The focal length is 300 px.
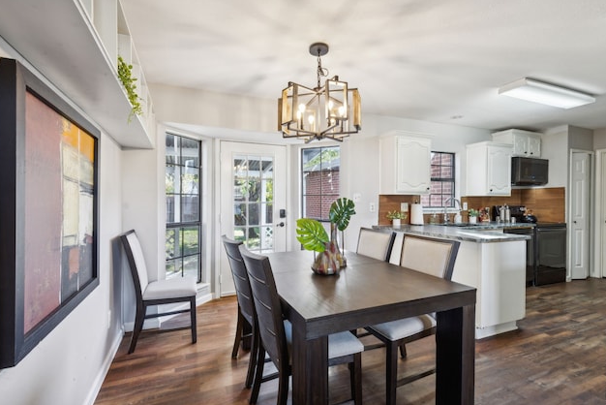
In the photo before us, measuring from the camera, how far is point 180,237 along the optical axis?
3.39 m

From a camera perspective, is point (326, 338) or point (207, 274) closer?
point (326, 338)

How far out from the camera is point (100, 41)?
3.47ft

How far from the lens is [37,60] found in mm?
1138

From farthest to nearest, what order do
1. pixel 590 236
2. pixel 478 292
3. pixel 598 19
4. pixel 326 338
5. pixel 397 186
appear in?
pixel 590 236 → pixel 397 186 → pixel 478 292 → pixel 598 19 → pixel 326 338

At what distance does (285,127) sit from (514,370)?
243cm

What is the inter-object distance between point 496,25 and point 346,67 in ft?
3.64

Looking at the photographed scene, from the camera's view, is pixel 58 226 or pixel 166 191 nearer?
pixel 58 226

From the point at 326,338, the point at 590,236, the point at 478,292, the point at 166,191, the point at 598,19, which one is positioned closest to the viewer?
the point at 326,338

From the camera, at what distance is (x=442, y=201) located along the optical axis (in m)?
4.76

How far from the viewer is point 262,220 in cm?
402

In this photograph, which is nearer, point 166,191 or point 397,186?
point 166,191

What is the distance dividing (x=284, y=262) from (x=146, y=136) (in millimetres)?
1502

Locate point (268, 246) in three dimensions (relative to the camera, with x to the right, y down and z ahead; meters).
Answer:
(-0.47, 0.60, 4.07)

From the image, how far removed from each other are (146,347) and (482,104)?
4.44 meters

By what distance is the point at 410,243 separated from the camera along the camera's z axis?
7.60ft

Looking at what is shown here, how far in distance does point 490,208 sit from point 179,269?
489 cm

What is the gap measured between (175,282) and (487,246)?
2.82 meters

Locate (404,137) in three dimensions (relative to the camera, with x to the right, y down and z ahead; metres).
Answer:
(1.33, -0.86, 3.91)

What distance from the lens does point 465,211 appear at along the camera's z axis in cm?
481

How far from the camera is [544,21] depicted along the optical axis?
77.2 inches

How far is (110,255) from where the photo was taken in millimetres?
2359

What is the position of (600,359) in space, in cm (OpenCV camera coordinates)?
(231, 122, 231)
